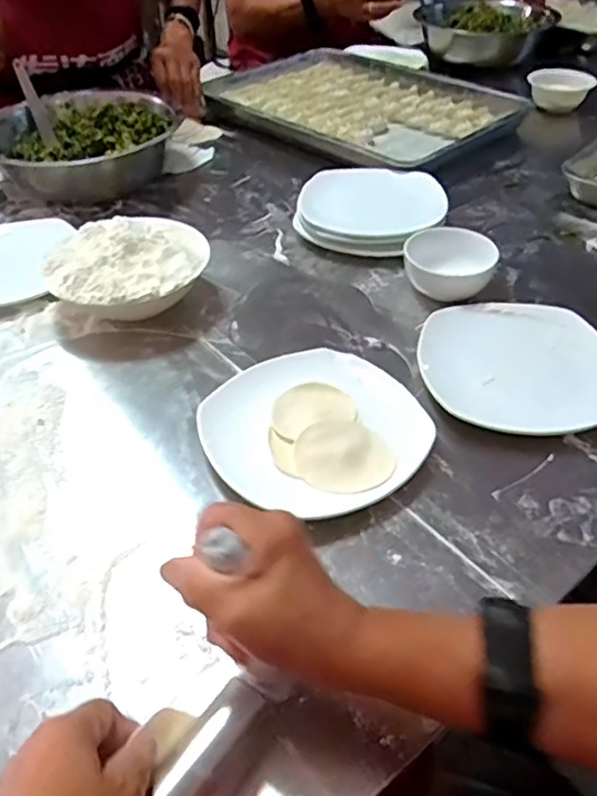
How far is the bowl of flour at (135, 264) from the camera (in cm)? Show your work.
Edge pixels: (46, 262), (206, 267)
Physical span ≈ 17.2 cm
Apparent span = √((206 − 46)² + (267 − 262)²) = 160 px
Focal length ≈ 630 px
Distance from the camera = focal length × physical span ÷ apparent span = 630 × 17.2 ÷ 160 = 67.7 cm
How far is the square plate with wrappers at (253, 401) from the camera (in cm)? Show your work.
Edge pixels: (197, 434), (436, 434)
Physical span ≈ 20.4 cm
Apparent span = 436 − 197 = 239 px
Distance from the camera = focal length × physical span ÷ apparent span = 630 × 20.4 ÷ 239 = 53.8 cm
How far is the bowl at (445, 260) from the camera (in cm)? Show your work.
Edge pixels: (403, 258), (499, 258)
Physical span ≈ 10.7 cm
Apparent span = 499 − 403 = 96 px
Distance from the camera = focal length × physical span ÷ apparent span = 630 × 10.7 ÷ 96 = 70.2 cm
